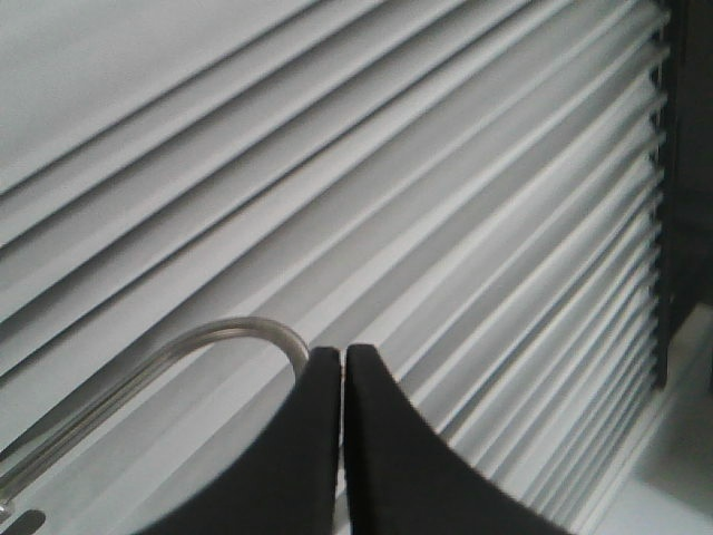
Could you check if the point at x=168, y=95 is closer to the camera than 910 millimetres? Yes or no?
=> Yes
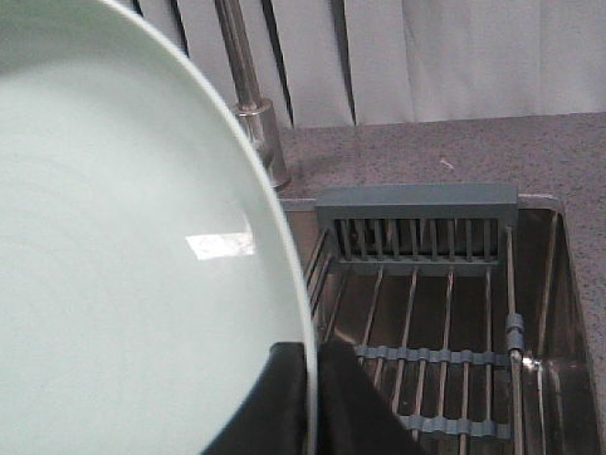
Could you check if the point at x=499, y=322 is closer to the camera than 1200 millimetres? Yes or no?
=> Yes
